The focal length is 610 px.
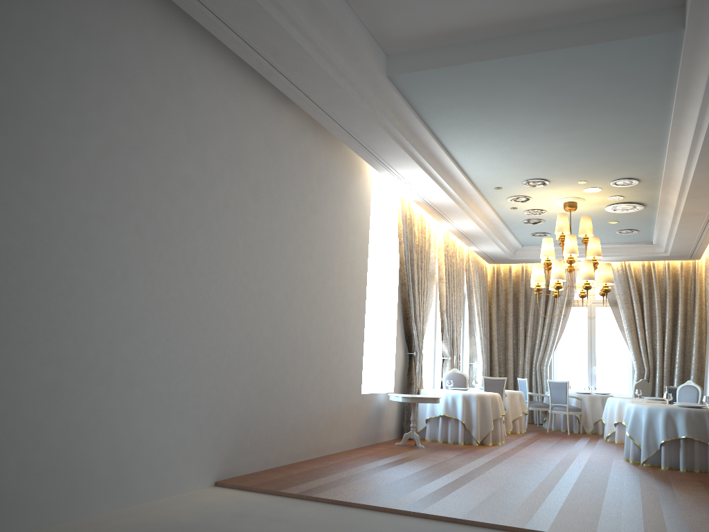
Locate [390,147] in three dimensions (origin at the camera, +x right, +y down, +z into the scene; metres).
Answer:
(0.48, -1.58, 8.18)

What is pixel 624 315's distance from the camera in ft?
48.6

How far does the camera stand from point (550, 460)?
28.1 ft

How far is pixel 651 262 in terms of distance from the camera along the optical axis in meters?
14.9

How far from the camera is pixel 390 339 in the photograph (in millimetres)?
10462

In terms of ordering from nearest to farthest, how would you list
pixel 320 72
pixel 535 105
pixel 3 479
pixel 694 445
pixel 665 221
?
pixel 3 479, pixel 320 72, pixel 535 105, pixel 694 445, pixel 665 221

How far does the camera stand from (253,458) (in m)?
6.43

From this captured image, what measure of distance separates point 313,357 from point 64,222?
398cm

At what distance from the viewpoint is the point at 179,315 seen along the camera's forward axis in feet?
17.8

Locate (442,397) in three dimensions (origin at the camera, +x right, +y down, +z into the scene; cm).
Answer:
(146, 219, 1021)

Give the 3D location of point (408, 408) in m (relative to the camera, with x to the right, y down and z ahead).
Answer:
(0.92, 2.42, 10.45)

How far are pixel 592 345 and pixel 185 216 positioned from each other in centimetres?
1271

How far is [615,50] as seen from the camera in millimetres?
5994

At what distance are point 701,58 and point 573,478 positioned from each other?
472cm

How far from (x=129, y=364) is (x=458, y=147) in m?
5.66

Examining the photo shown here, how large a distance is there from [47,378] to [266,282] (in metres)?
2.86

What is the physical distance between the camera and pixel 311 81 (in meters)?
6.41

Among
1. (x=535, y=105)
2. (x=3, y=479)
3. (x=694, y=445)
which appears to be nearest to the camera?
(x=3, y=479)

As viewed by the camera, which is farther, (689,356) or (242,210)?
(689,356)

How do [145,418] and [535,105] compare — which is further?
[535,105]

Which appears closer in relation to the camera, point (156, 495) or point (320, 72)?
point (156, 495)

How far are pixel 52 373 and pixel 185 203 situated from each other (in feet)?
6.29

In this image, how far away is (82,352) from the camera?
14.6 feet
